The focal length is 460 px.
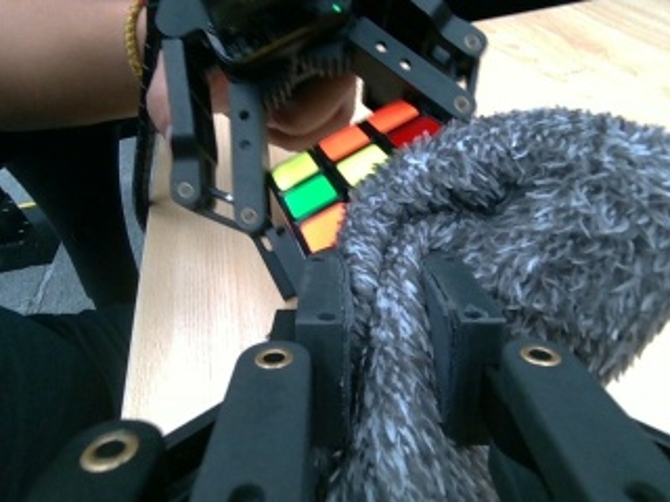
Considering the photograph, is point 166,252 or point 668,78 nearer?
point 166,252

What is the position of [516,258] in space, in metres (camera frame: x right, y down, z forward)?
(0.036, 0.001, 0.091)

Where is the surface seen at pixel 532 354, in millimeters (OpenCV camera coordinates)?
(31, 16, 70)

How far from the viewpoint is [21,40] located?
26.3 centimetres

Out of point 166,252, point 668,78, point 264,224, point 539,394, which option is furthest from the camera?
point 668,78

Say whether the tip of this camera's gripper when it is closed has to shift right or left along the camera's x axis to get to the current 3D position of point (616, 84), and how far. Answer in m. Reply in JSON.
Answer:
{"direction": "right", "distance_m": 0.226}

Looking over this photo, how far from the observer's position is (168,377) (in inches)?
8.68

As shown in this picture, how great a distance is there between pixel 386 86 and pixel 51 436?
229 mm

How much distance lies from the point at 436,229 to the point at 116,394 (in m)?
0.25

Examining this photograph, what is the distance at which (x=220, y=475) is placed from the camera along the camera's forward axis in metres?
0.05

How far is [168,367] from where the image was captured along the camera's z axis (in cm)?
22.5

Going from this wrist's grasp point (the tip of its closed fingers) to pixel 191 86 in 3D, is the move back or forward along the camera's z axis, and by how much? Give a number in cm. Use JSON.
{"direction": "forward", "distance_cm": 3.9}

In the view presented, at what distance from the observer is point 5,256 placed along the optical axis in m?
1.19

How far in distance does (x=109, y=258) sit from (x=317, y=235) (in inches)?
14.92

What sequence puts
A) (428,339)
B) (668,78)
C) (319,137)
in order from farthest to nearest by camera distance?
(668,78), (319,137), (428,339)

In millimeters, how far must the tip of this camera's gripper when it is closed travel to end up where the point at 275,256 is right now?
48

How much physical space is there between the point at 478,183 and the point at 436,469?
0.06m

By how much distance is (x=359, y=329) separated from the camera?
0.290 ft

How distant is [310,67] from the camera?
0.524 ft

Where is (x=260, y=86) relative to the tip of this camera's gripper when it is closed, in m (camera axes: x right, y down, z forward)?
(-0.035, -0.061, 0.040)

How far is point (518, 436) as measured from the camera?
0.06 meters

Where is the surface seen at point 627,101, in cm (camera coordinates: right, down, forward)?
(23.2, -11.9, 35.5)

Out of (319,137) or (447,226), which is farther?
(319,137)

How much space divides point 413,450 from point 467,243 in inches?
1.74

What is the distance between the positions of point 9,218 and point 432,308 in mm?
1420

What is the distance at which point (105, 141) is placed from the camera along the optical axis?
1.301ft

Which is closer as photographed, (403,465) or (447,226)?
(403,465)
